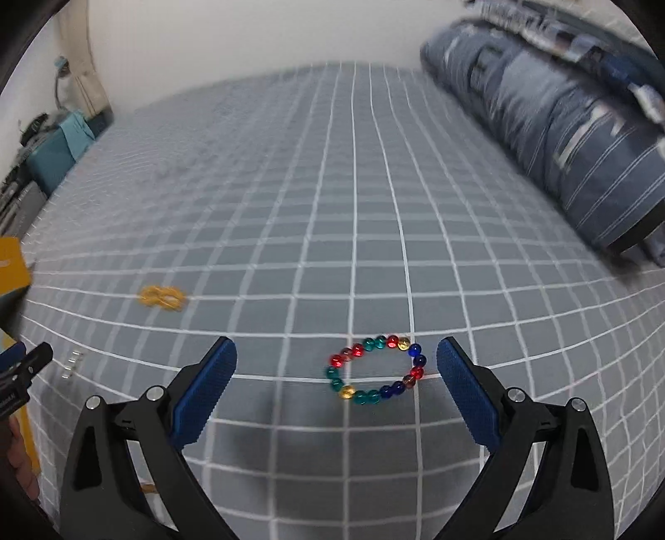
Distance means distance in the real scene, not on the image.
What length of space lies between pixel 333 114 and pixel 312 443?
0.61 meters

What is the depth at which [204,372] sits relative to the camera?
79 mm

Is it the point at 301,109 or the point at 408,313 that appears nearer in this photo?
the point at 408,313

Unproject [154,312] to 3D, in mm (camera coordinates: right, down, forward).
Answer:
(-188, 43, 209)

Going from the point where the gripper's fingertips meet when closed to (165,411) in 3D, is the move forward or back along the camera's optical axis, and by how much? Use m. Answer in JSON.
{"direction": "back", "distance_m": 0.072}

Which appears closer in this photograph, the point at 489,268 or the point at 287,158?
the point at 489,268

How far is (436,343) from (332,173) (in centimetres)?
28.3

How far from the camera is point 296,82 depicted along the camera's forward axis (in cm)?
63.8

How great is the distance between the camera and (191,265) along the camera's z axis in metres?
0.25

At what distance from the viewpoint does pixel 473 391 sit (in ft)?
0.24

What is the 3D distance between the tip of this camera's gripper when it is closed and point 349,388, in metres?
0.06

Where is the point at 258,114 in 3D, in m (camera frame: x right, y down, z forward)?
(-0.211, -0.406, 0.549)

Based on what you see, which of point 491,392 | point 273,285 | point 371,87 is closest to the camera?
point 491,392

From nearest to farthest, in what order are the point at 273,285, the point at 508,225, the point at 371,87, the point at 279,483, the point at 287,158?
the point at 279,483 < the point at 273,285 < the point at 508,225 < the point at 287,158 < the point at 371,87

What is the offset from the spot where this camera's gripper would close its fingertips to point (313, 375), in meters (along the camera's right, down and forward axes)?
(-0.020, 0.040, 0.047)

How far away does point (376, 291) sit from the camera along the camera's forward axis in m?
0.22

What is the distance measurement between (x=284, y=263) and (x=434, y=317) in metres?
0.15

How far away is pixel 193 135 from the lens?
1.703 feet

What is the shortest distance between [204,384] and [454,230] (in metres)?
0.28

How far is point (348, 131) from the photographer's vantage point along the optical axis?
1.517 ft

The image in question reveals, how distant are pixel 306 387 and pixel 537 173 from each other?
497 millimetres

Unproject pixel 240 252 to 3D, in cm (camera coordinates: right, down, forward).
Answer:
(-10.6, -2.0, 26.0)

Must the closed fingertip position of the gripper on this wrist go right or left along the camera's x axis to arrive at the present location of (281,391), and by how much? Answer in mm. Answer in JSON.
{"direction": "left", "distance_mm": 44}

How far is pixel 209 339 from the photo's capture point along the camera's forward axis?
194 millimetres

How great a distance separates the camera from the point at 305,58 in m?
0.68

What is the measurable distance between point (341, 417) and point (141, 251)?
0.32 m

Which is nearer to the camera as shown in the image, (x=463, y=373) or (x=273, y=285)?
(x=463, y=373)
